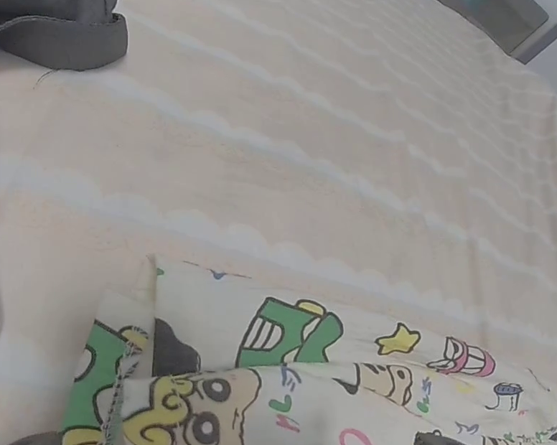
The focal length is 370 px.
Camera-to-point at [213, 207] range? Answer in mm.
185 mm.
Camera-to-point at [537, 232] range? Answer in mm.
461 mm.
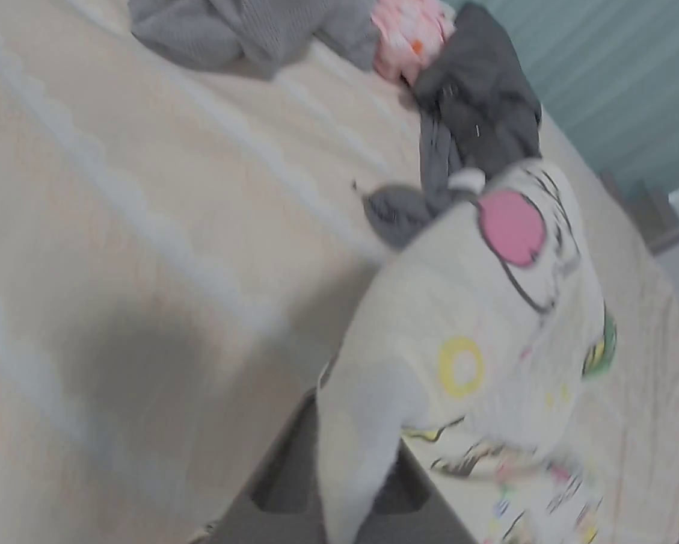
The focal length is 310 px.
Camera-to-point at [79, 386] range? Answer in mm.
91 mm.
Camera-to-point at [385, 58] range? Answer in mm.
273 mm.
